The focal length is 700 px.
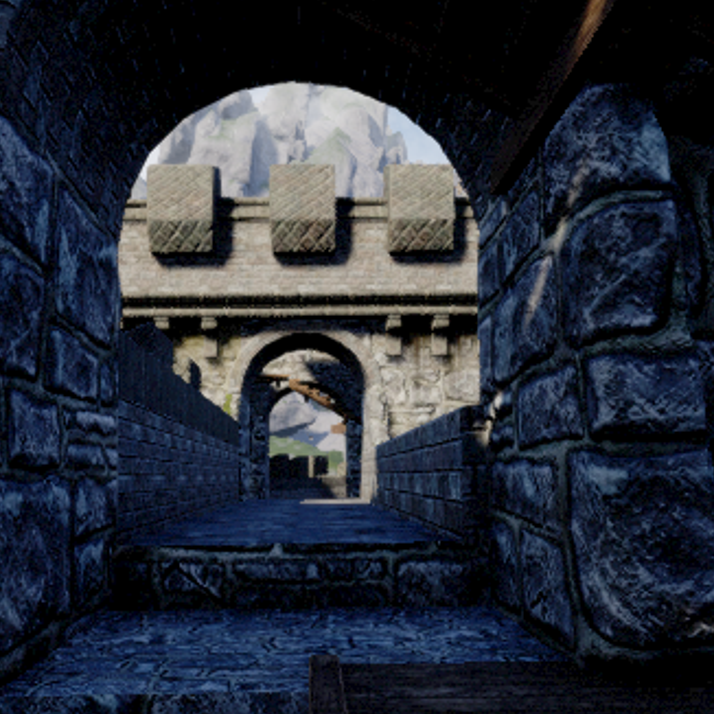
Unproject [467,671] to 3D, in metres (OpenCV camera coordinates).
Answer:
(0.54, 1.56, 3.36)

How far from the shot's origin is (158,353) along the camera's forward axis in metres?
9.87

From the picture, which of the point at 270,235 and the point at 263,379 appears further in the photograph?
the point at 263,379

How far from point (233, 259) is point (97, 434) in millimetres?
10824

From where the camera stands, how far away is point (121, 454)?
5.44 meters

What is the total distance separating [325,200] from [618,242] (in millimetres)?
12135

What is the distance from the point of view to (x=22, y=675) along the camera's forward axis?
3.32 m

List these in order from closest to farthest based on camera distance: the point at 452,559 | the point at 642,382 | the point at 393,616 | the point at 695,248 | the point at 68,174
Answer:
1. the point at 642,382
2. the point at 695,248
3. the point at 68,174
4. the point at 393,616
5. the point at 452,559

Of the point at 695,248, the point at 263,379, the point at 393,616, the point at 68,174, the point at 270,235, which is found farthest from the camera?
the point at 263,379

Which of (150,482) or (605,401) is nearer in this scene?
(605,401)

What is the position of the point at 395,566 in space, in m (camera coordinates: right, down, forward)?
(0.28, 1.56, 5.07)

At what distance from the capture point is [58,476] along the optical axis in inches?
155

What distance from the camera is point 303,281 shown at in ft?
49.9

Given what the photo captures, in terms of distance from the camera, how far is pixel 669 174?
339cm

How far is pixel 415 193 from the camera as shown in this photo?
15179mm

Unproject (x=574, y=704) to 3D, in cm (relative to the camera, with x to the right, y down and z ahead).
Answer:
(91, 146, 286)

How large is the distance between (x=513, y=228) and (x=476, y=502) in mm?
1980

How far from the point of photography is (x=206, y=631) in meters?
4.24

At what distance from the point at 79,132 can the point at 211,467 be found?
267 inches

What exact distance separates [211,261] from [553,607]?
12.6 m

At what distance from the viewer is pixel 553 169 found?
155 inches

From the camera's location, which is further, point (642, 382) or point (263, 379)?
point (263, 379)

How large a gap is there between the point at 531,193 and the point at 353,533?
338cm
